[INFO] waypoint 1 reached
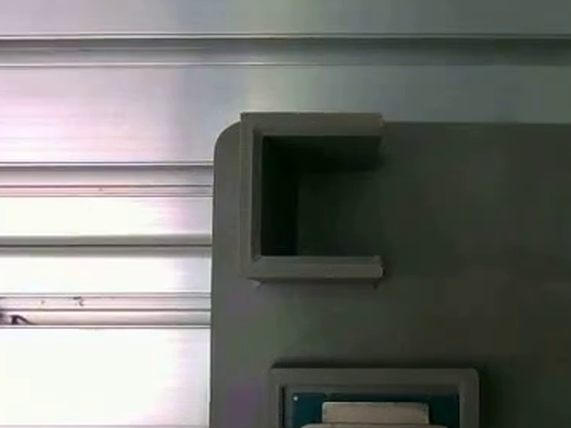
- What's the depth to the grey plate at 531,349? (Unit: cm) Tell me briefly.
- Depth: 16.7 cm.
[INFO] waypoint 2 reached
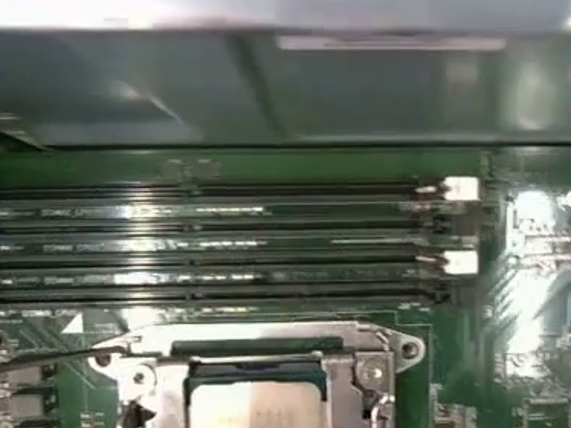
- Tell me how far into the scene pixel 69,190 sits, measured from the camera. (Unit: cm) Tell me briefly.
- 19.0 cm or so.
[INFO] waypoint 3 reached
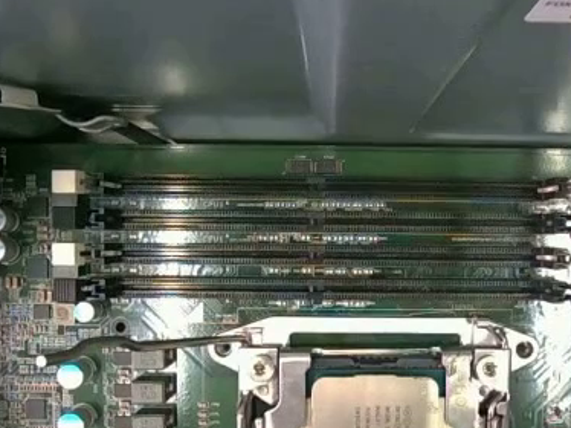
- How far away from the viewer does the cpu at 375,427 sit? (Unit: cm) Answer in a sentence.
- It's 17.8 cm away.
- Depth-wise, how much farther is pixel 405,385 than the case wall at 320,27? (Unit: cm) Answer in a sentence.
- Pixel 405,385 sits 8.7 cm further back.
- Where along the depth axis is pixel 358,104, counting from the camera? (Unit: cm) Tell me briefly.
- About 14.2 cm.
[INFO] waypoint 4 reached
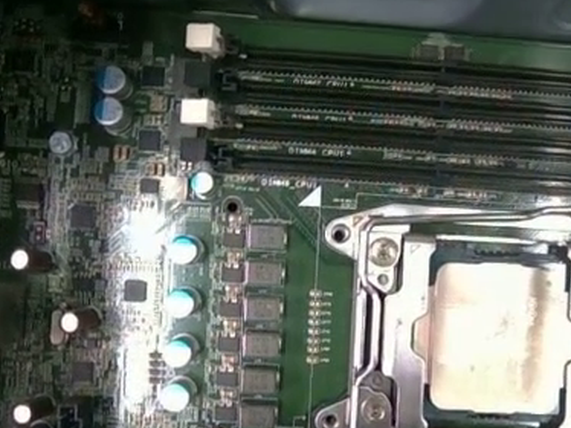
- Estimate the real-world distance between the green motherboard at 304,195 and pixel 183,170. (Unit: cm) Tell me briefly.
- About 3.6 cm, straight-line.
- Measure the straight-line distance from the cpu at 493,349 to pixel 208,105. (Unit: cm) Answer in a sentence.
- I get 10.6 cm.
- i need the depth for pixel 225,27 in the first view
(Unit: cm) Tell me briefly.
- About 19.5 cm from the camera.
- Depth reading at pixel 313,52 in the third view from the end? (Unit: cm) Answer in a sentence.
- Pixel 313,52 in the third view from the end sits about 8.5 cm away.
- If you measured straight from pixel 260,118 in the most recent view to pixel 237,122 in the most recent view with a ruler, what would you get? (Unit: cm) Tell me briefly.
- ~0.7 cm
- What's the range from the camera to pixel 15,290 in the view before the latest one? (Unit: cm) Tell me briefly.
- Somewhere near 19.8 cm.
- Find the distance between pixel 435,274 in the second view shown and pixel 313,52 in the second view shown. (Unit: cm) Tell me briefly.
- Approximately 10.9 cm.
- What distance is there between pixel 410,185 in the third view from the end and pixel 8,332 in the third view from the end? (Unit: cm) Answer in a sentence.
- The distance is about 13.2 cm.
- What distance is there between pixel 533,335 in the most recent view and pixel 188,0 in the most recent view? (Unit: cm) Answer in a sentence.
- That's roughly 14.1 cm.
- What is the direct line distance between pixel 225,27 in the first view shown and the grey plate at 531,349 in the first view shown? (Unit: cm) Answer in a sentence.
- My estimate is 13.5 cm.
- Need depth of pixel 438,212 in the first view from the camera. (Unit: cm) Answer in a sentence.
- Pixel 438,212 in the first view sits about 17.5 cm away.
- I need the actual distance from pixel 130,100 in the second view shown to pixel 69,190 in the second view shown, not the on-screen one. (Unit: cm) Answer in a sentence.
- It comes to 7.5 cm.
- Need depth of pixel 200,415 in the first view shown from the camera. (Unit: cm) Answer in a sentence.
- I'd estimate 18.1 cm.
